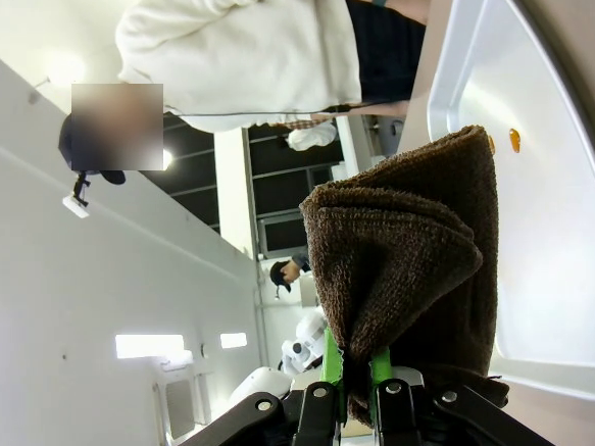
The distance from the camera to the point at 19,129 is five feet.
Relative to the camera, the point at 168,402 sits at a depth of nine feet.
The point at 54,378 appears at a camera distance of five feet.
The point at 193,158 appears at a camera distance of twenty-one feet.
